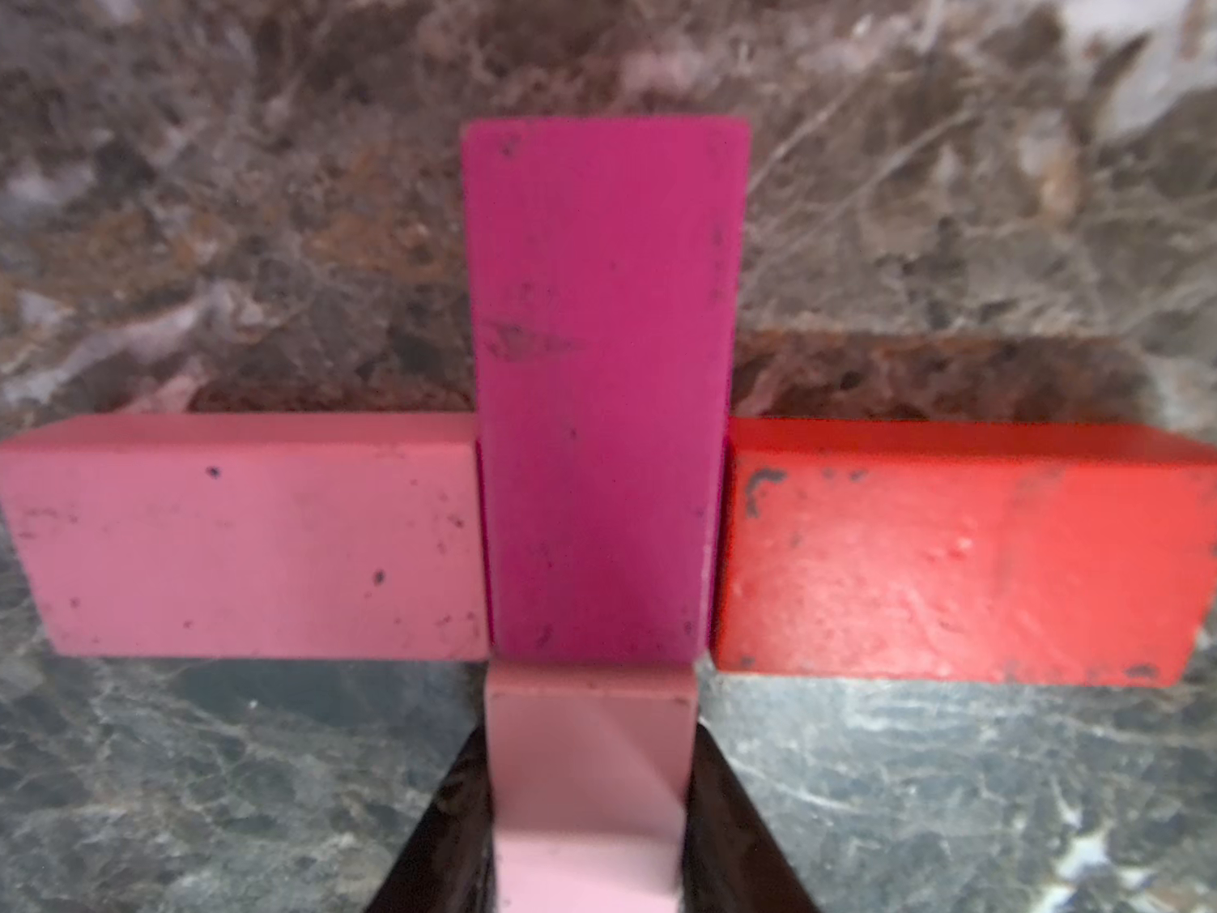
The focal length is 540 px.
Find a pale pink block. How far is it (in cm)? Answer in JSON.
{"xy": [283, 535], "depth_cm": 6.7}
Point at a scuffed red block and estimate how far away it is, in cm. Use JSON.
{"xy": [1001, 552], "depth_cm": 6.6}
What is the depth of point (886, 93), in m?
0.064
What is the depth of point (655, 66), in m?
0.064
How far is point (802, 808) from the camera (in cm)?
9.9
